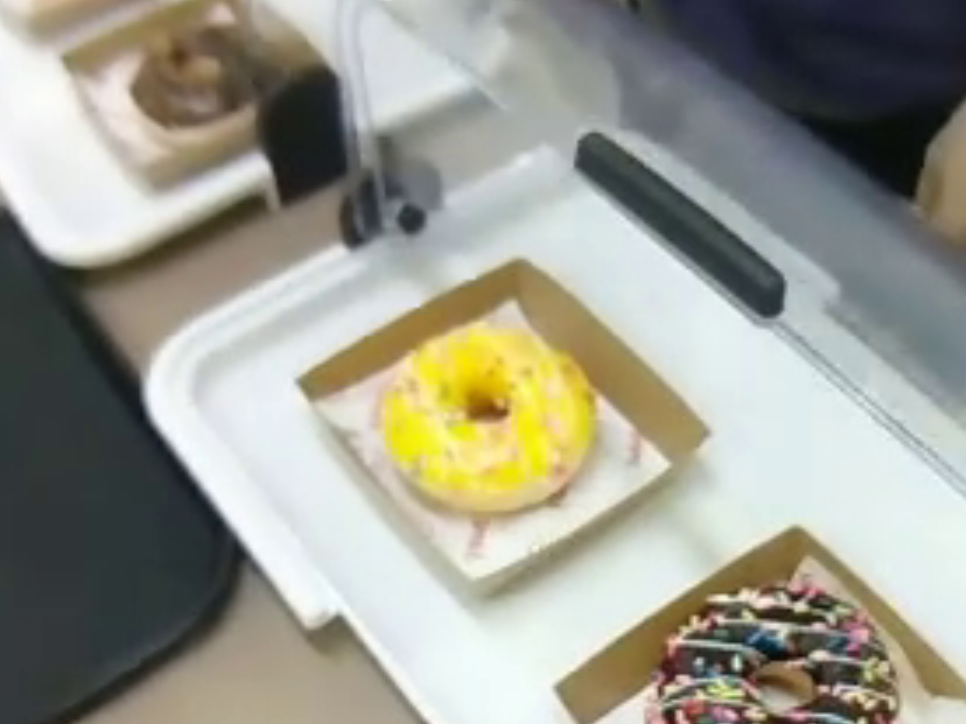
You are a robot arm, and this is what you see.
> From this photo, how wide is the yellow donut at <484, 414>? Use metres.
0.091m.
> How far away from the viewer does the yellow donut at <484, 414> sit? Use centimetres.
56.5cm.
